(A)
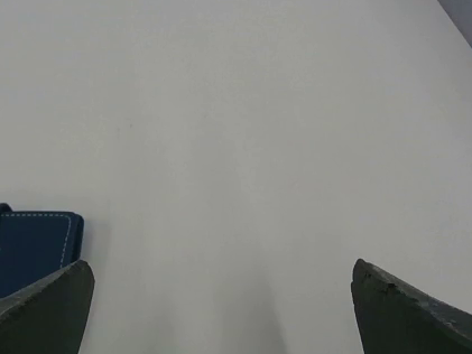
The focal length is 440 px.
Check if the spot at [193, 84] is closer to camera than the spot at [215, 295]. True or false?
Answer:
false
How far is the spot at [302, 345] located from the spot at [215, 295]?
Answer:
roughly 5.3cm
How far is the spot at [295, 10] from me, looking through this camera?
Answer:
40.8cm from the camera.
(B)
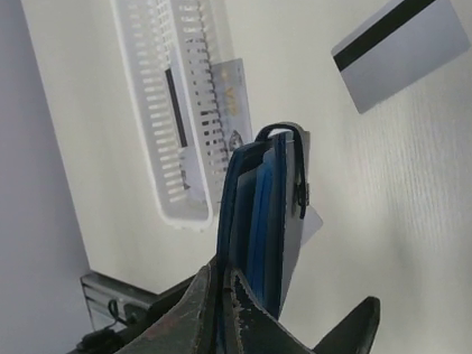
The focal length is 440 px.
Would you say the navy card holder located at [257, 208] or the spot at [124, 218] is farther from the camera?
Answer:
The spot at [124, 218] lies farther out.
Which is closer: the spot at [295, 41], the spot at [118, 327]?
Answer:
The spot at [295, 41], it seems.
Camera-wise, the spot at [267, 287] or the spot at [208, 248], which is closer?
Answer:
The spot at [267, 287], I think.
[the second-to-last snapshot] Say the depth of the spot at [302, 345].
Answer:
That's 21.8cm.
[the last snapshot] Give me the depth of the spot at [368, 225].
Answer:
Close to 34.0cm.
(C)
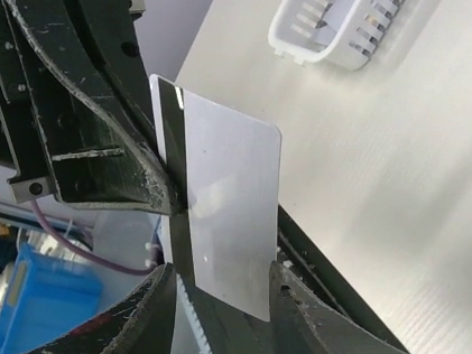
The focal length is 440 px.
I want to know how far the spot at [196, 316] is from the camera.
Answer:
About 41.2cm from the camera.
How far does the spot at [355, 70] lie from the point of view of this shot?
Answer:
I'd estimate 34.6cm.
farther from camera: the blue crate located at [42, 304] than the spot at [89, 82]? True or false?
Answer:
true
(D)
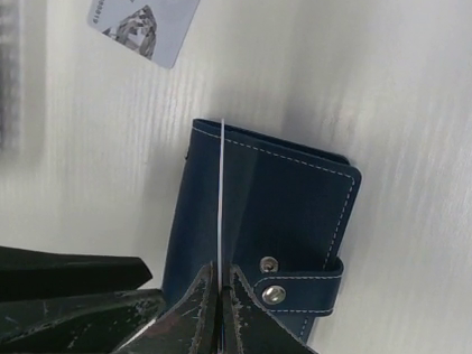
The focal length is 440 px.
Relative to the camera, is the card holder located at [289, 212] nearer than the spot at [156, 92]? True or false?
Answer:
true
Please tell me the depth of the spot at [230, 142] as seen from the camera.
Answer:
Roughly 18.9cm.
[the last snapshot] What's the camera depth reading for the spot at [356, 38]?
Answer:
That's 17.9cm.
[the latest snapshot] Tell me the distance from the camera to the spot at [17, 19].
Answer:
The spot at [17, 19] sits about 24.1cm away.
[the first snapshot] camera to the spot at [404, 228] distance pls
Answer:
Approximately 26.5cm.
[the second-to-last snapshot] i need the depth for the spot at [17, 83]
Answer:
Looks like 19.5cm.
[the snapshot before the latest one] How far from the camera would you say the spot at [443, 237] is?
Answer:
Estimated at 23.8cm.
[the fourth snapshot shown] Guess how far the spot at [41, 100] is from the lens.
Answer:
Roughly 24.3cm.
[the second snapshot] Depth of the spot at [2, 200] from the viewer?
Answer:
About 82.2cm.
